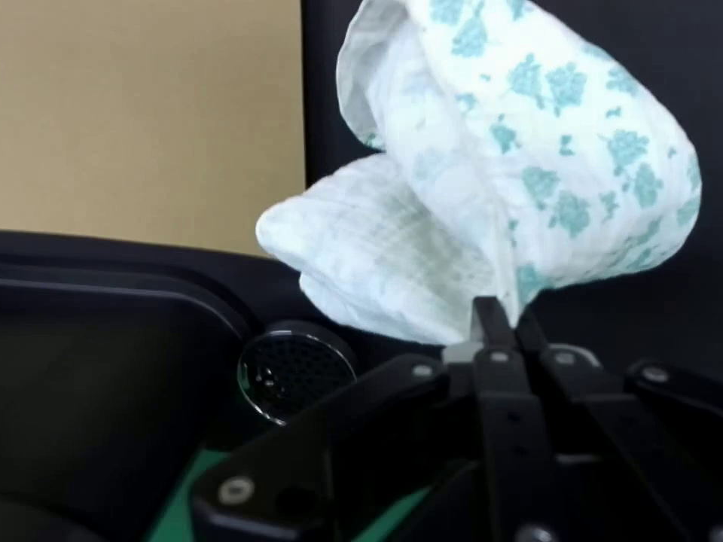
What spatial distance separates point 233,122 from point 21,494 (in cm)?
22.8

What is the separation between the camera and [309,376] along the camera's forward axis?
1.335 ft

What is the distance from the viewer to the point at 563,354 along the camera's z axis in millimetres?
126

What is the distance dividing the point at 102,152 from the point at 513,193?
30.8cm

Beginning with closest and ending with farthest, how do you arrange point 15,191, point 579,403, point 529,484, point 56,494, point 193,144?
point 529,484 → point 579,403 → point 56,494 → point 193,144 → point 15,191

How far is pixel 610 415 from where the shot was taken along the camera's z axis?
0.096 m

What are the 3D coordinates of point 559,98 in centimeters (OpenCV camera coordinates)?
(5.9, -5.1, 16.1)

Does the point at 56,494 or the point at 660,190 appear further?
the point at 56,494

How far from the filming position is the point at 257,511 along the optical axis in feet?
0.274

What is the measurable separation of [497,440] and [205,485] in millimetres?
47

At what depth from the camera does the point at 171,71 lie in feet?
1.117

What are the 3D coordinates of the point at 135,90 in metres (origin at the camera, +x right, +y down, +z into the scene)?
(-0.138, -0.110, 0.350)

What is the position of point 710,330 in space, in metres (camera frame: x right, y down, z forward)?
(0.238, 0.040, 0.360)

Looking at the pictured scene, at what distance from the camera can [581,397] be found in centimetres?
10.4

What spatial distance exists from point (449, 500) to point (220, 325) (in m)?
0.354

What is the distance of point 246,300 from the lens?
0.421 m

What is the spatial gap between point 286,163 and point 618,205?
0.234 meters

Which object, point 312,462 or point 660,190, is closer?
point 312,462

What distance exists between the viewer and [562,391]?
11.2 cm

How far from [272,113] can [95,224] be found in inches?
6.26

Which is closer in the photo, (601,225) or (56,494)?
(601,225)

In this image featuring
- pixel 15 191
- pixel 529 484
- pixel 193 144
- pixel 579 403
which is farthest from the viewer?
pixel 15 191

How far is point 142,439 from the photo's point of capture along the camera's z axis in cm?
32.7
